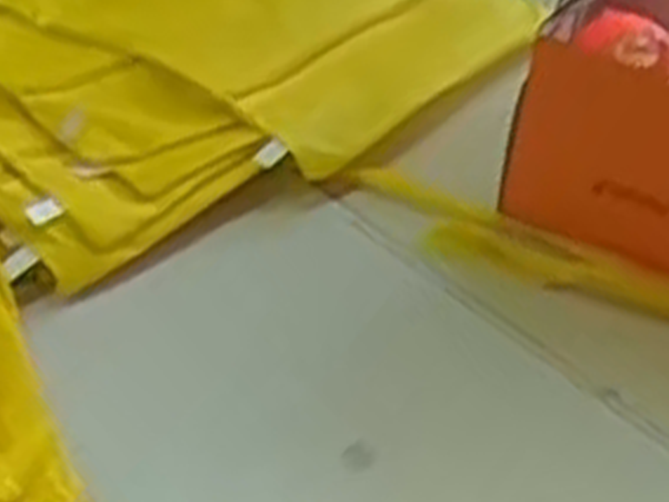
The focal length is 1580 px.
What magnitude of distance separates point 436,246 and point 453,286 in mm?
27

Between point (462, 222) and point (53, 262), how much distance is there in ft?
0.720

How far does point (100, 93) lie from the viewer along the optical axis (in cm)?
83.7

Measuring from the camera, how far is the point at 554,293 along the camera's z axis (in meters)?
0.809

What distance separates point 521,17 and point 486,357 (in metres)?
0.283

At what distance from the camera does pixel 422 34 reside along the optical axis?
3.284 feet

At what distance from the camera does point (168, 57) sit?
87.7 cm

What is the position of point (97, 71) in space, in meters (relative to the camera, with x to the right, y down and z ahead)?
(-0.126, -0.096, 0.846)

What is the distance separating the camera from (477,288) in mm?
802

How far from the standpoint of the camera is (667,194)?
78.9cm

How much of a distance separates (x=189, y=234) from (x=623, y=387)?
225 mm

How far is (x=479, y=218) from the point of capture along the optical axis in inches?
32.93

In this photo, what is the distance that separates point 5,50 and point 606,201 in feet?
1.093

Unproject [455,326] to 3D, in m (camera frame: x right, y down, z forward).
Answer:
(0.060, 0.037, 0.783)

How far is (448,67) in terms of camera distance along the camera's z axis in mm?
957

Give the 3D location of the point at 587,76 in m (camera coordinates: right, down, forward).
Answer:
(0.126, -0.086, 0.774)

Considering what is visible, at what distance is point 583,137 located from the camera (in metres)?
0.792
